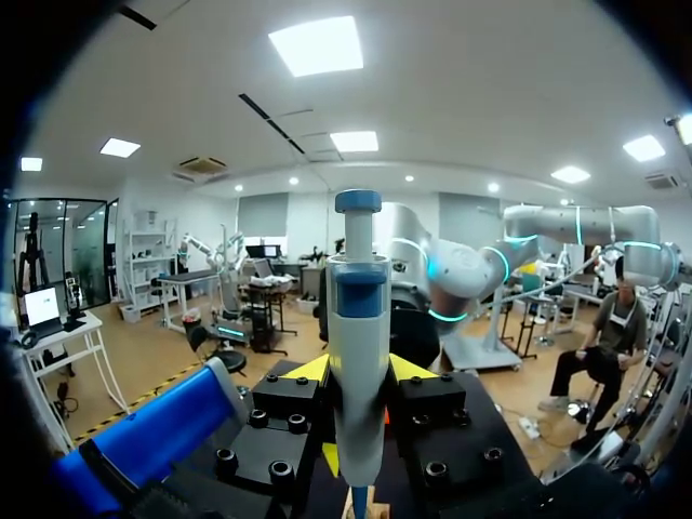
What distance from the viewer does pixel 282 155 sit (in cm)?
318.4

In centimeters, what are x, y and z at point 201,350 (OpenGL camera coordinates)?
(-175.7, -90.9, -204.6)

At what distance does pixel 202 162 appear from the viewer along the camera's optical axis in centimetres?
289.3

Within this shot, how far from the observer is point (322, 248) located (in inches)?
216.87

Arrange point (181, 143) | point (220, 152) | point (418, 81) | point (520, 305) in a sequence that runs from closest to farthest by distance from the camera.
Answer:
point (418, 81) → point (181, 143) → point (220, 152) → point (520, 305)

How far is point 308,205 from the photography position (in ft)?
17.931

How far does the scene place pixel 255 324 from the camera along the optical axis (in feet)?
8.228

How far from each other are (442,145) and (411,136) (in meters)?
0.511

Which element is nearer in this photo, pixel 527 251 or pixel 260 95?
pixel 527 251

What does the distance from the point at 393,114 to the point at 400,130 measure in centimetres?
39.8

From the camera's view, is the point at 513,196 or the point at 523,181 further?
the point at 513,196

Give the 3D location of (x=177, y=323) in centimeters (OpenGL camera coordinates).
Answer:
(-268.4, -79.9, -259.9)

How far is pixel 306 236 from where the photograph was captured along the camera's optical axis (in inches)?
217.75

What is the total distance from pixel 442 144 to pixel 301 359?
10.622 ft

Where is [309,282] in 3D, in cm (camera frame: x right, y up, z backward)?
(-82.8, -21.5, -396.4)

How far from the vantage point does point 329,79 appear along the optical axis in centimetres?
145.7

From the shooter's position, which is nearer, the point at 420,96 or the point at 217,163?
the point at 420,96

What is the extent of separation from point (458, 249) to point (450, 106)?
228.4 cm

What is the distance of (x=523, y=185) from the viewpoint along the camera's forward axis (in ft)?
11.372

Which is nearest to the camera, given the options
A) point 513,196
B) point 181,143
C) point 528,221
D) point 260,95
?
point 528,221

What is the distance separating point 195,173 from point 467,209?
606.2cm

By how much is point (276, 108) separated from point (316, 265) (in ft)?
9.700

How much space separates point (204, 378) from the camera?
0.202 m
